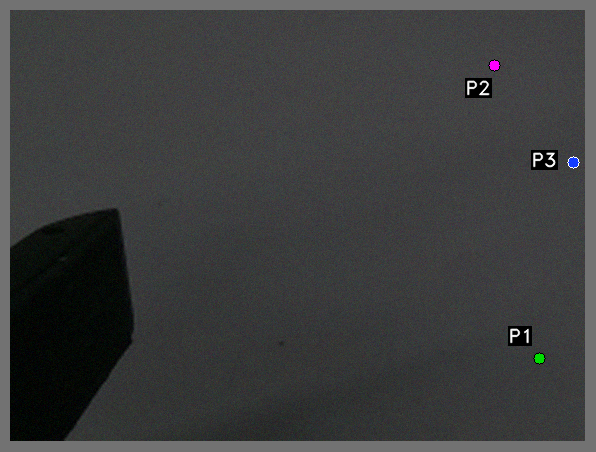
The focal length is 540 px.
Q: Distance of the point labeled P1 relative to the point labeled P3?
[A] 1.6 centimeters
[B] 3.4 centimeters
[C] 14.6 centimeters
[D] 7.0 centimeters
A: D
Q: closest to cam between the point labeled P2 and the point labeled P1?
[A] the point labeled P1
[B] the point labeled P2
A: A
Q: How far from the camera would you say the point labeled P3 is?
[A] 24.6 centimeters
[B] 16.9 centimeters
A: B
